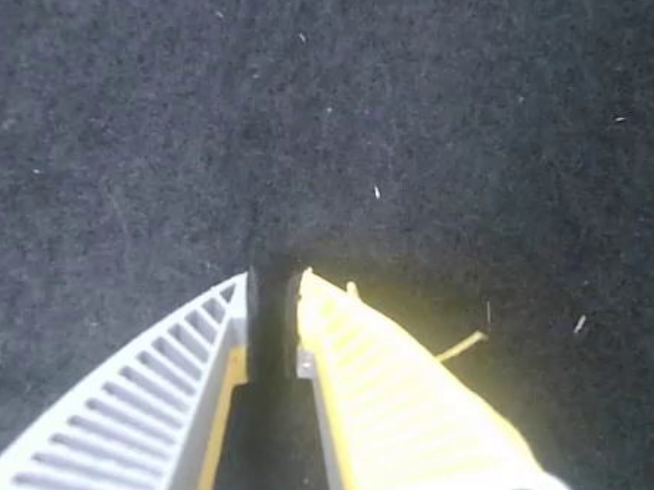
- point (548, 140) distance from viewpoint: 0.137 m
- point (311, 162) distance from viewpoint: 0.131 m
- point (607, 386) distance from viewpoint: 0.141 m
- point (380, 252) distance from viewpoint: 0.133 m
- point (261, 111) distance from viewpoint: 0.130 m
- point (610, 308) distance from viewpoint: 0.140 m
